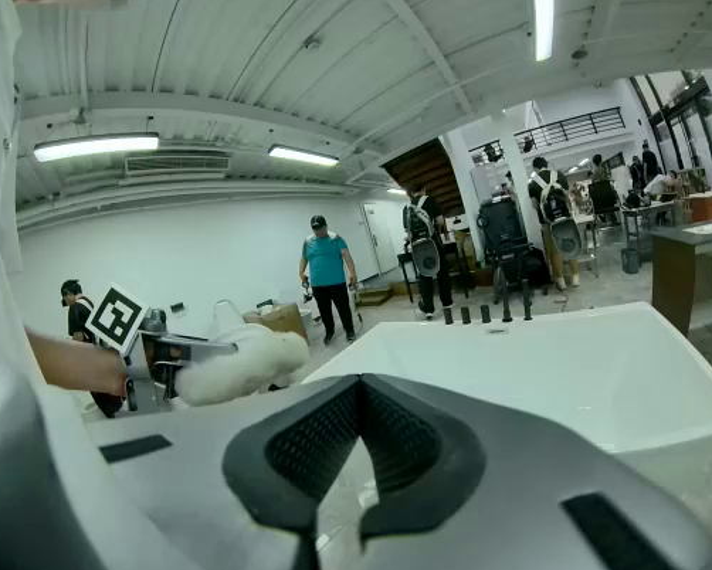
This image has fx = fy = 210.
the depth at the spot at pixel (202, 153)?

6.1 ft.

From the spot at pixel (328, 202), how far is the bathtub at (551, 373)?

14.5 ft.

